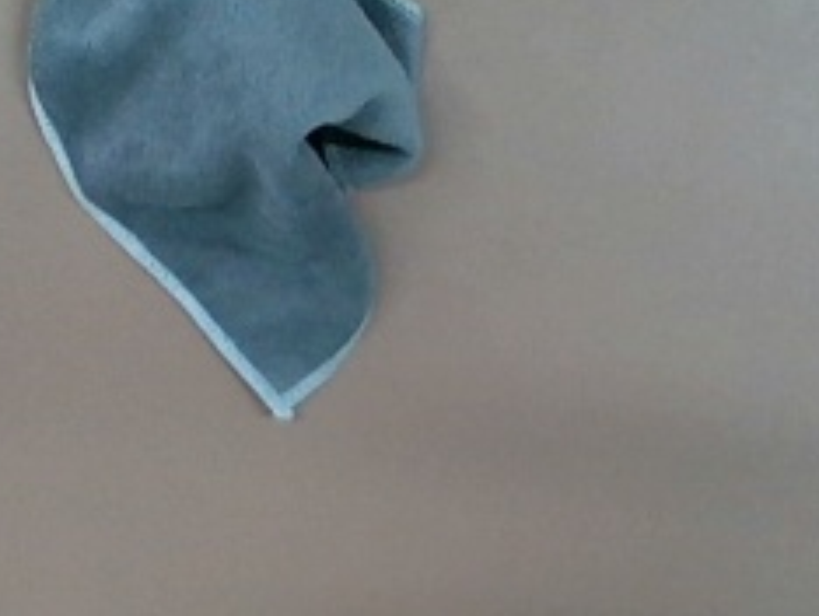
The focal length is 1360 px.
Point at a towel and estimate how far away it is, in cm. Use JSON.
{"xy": [218, 64], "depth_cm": 50.8}
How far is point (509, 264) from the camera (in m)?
0.558
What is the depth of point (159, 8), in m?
0.503
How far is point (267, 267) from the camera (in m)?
0.548
